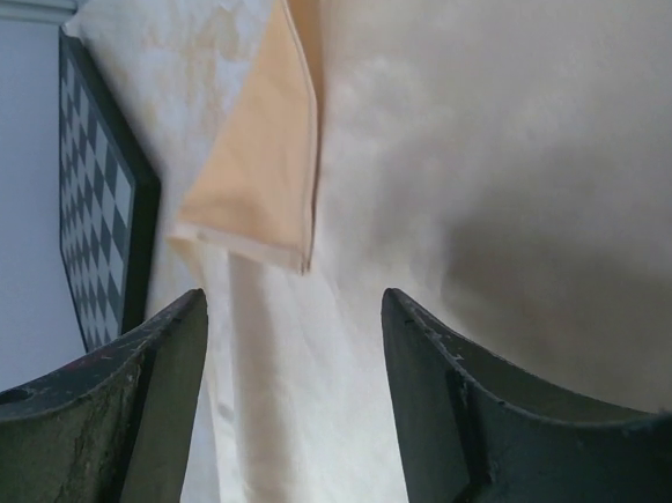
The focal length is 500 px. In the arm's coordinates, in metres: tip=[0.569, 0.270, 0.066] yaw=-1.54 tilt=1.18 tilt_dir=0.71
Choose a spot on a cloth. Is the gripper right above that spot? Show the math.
Cloth: pixel (558, 190)
Going straight down, the gripper lands at: (389, 285)
Gap right in the image ≈ 0.059 m
Gap up in the image ≈ 0.032 m
Image right, in the arm's axes = (cos(yaw), sin(yaw)) = (cos(-1.54), sin(-1.54)) = (0.031, -1.000)
Image up, in the arm's axes = (-sin(yaw), cos(yaw)) = (1.000, 0.031)
Move = gap right × image right + gap up × image up = 0.059 × (0.031, -1.000) + 0.032 × (1.000, 0.031) = (0.034, -0.058) m
Target = tip + move = (0.569, 0.270) + (0.034, -0.058) = (0.603, 0.212) m
Length of the move = √(0.034² + (-0.058)²) = 0.067 m
Lined up (within 0.02 m)? 0.067 ≥ 0.02, so no
